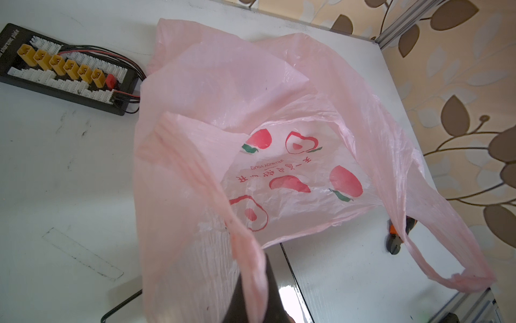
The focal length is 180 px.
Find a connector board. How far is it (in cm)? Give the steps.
Position in the image: (52, 74)
Opposite edges: (54, 96), (70, 52)
Apparent span = sqrt((70 - 54)^2 + (96 - 52)^2) = 47 px
Physical span: about 5.8 cm
Distance from the camera = focal length * physical span / apparent span = 180 * 5.8 / 47 = 22.2 cm
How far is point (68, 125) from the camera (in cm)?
22.8
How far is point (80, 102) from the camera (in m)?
0.233
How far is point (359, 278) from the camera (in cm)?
33.6
